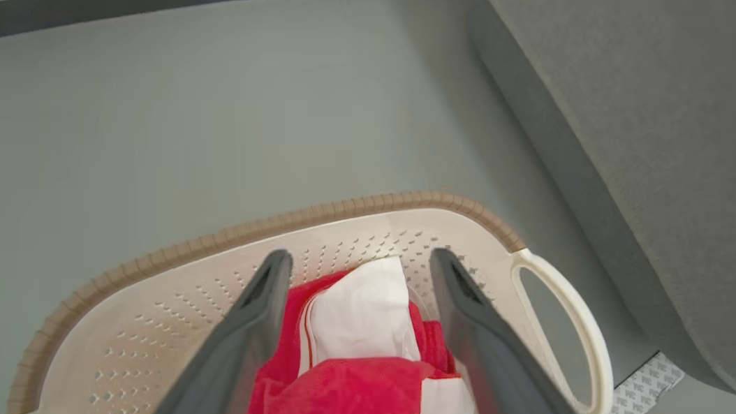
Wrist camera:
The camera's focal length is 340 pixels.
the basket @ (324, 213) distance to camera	21.5cm.
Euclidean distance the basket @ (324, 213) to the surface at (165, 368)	19.5cm.
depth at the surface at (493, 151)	46.2cm.
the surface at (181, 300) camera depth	21.8cm.
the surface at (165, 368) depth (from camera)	26.0cm.
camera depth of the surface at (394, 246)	27.4cm.
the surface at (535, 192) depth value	45.1cm.
